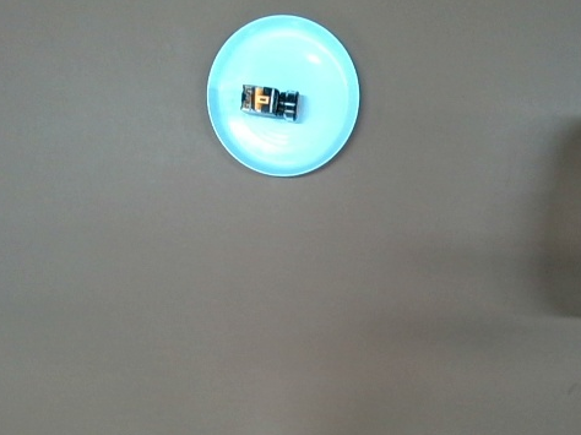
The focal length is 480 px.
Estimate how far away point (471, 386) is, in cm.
66.0
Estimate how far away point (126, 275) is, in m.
0.644
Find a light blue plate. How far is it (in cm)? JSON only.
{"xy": [284, 54], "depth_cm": 57.1}
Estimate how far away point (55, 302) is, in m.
0.655
